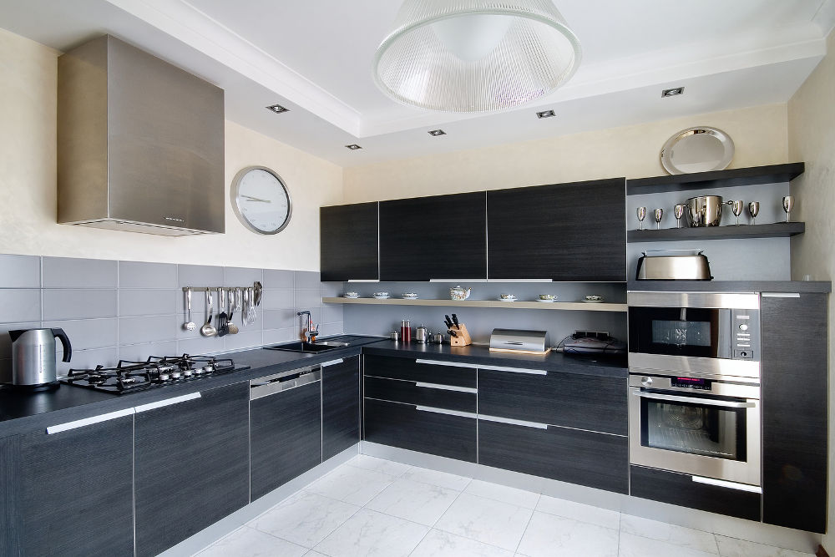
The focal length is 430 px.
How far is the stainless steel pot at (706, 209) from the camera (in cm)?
258.0
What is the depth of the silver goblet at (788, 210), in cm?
243.9
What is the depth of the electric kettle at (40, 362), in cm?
181.5
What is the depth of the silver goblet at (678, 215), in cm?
270.1
